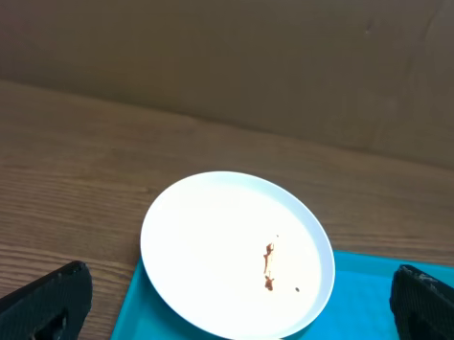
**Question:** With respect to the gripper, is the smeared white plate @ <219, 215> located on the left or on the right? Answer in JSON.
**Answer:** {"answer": "left"}

